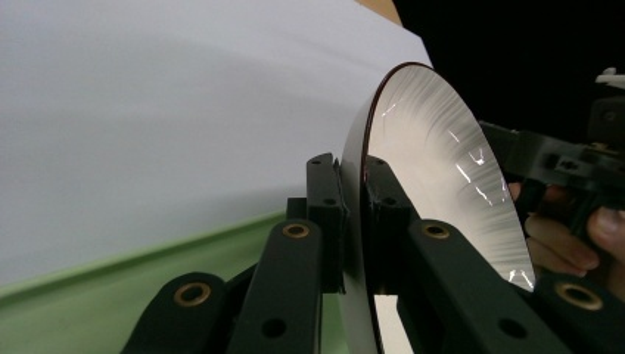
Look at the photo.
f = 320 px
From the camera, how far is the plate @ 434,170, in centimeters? Roughly 19.9 centimeters.
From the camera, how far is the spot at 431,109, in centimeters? Roughly 18.1 centimeters.
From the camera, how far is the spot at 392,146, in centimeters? Roughly 18.2 centimeters.
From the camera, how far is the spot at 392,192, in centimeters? Roughly 8.4 centimeters.
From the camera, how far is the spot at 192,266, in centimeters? Roughly 14.5 centimeters.
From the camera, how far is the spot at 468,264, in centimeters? Roughly 6.1 centimeters.
